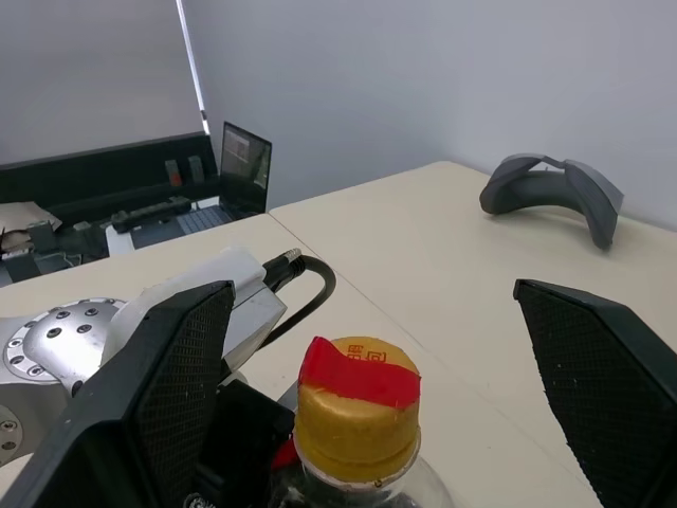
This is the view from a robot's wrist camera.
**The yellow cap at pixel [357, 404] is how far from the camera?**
0.09 m.

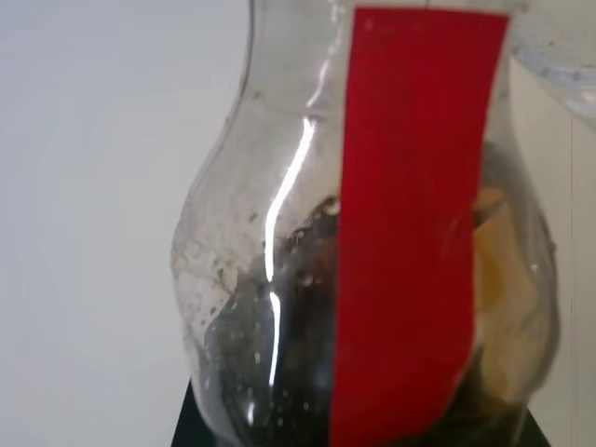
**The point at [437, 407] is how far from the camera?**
0.07 m.

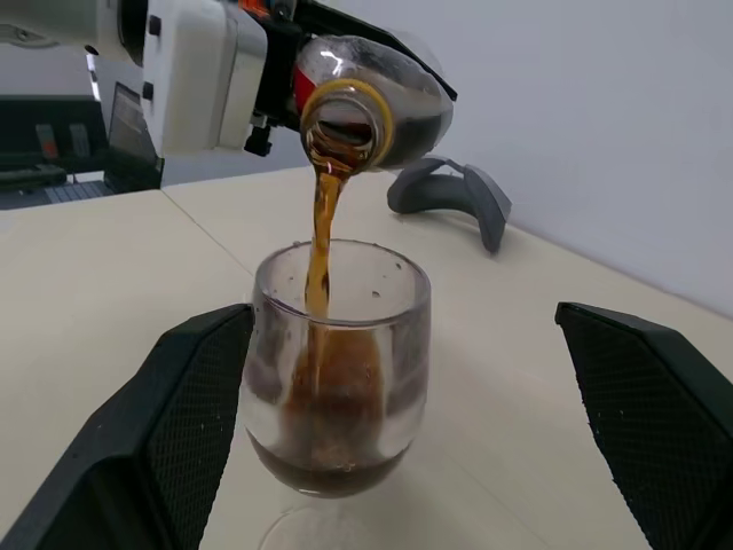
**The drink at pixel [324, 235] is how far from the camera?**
0.16 m.

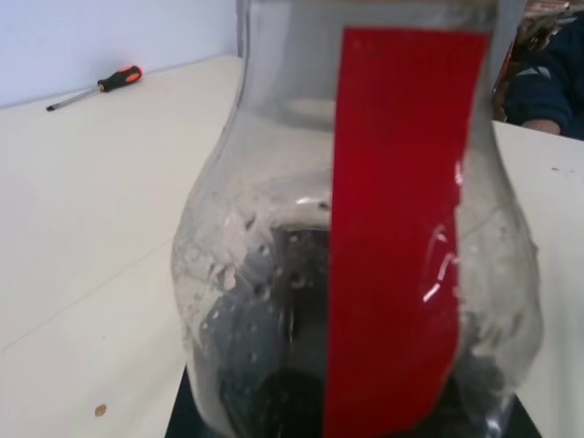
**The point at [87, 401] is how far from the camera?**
0.20 m.

